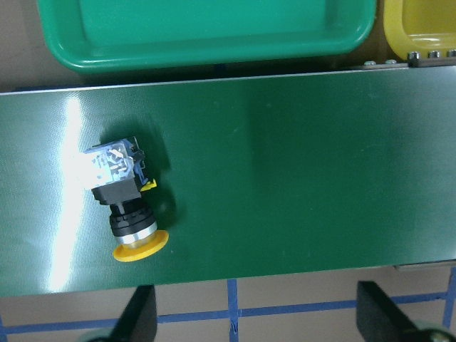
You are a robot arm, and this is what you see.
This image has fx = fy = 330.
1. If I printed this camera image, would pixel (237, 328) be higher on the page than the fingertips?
No
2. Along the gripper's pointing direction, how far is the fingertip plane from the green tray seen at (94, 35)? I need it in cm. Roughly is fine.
10 cm
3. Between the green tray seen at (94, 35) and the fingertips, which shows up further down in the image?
The fingertips
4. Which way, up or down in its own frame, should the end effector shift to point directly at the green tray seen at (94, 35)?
Up
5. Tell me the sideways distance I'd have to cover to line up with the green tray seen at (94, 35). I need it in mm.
Left by 111 mm
